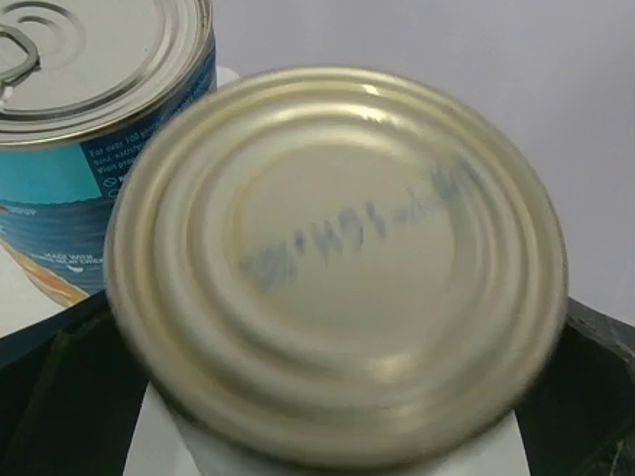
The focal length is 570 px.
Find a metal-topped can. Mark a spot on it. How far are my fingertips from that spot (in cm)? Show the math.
Where the fingertips would meet: pixel (328, 278), depth ≈ 14.9 cm
Metal-topped can: pixel (336, 259), depth ≈ 9.0 cm
Forward = object depth − fingertip depth = 9.0 − 14.9 = -5.9 cm
Right of the fingertips ≈ 0.2 cm
Down from the fingertips ≈ -1.0 cm
Straight-line distance = √(forward² + right² + down²) = √((-5.9)² + 0.2² + (-1.0)²) = 6.0 cm
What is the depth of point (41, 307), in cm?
21.5
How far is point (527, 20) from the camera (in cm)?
33.0
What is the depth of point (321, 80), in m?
0.11
